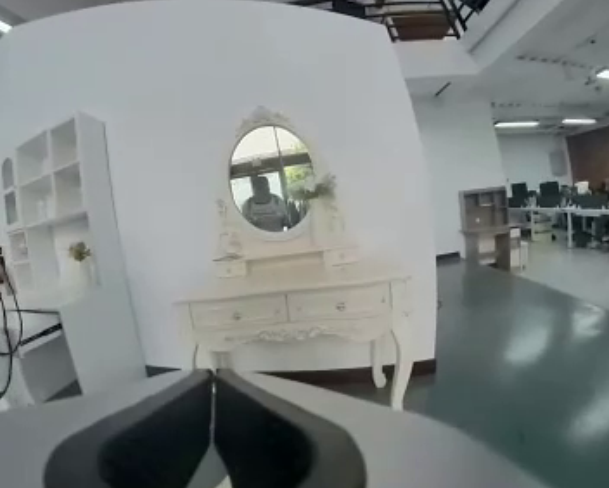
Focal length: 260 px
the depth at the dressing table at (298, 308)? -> 1.03 m
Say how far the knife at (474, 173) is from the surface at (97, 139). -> not visible
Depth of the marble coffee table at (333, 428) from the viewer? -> marble coffee table not found
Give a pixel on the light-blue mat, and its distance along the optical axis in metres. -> not in view
